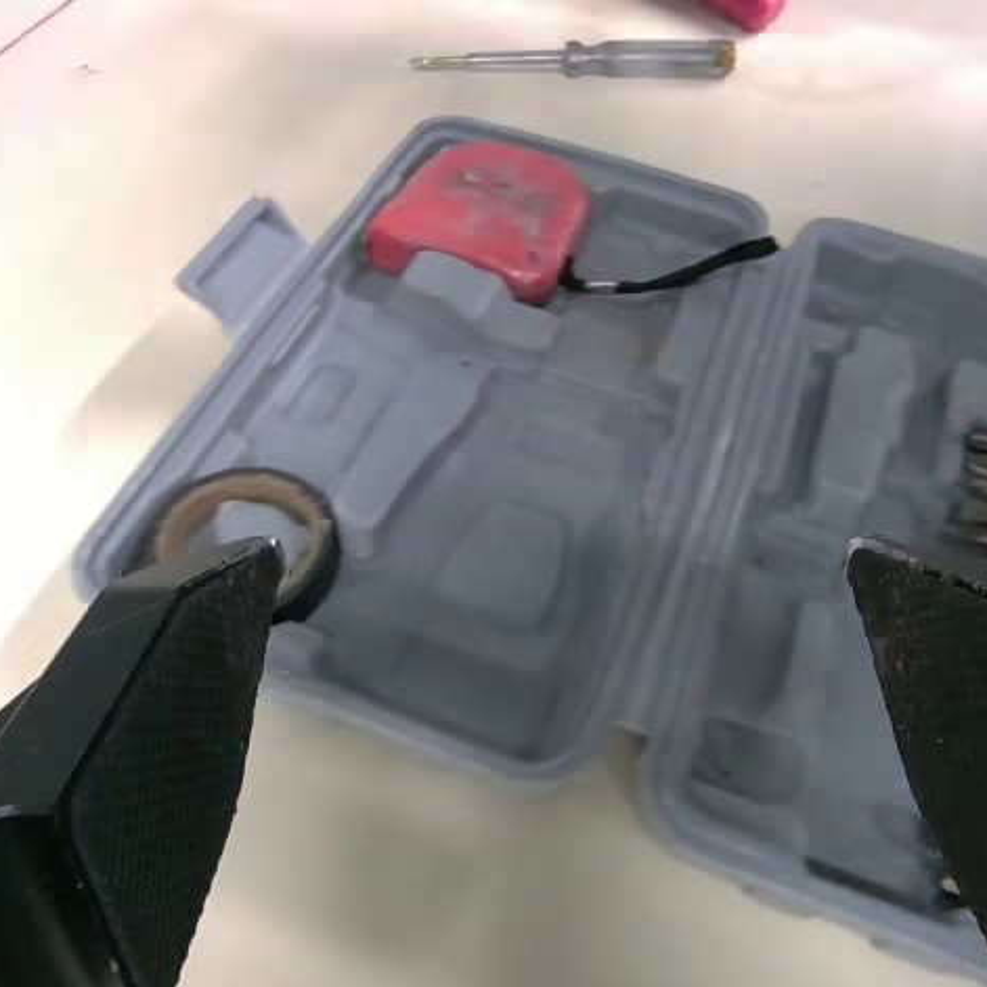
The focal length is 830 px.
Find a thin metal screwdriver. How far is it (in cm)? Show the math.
Location: (707, 57)
Edges: (411, 58), (734, 58)
Size in pixels = 734 − 411 = 323 px
True size ≈ 13.1 cm
Distance = focal length × true size / size in pixels = 830 × 13.1 / 323 = 33.7 cm
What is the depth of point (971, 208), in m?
0.301
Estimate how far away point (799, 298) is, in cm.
23.7
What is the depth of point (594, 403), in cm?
22.7
